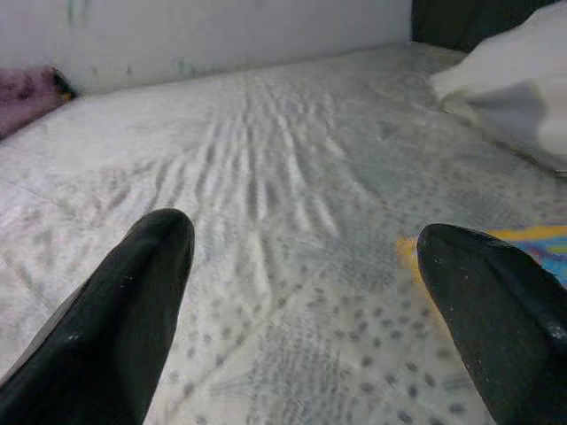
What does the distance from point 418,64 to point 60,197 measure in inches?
36.69

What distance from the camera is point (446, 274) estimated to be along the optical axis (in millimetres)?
89

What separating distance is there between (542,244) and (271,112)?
0.597 m

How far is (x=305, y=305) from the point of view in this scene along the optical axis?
11.65 inches

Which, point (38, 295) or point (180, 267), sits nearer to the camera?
point (180, 267)

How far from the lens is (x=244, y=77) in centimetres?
119.2

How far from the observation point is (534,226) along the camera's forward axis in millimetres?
348

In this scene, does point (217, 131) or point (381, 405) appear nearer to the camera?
point (381, 405)

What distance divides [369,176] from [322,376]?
29.7 centimetres

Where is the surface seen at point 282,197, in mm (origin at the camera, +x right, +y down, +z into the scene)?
(-3, -17, 460)

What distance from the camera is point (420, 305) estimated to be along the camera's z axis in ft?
0.916

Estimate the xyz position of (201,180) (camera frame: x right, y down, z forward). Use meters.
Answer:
(-0.125, -0.045, 0.541)

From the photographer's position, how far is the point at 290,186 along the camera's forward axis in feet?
1.587

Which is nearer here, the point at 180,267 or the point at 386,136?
the point at 180,267

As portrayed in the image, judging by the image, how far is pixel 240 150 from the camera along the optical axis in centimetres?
62.0

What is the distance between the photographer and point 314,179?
0.493 metres
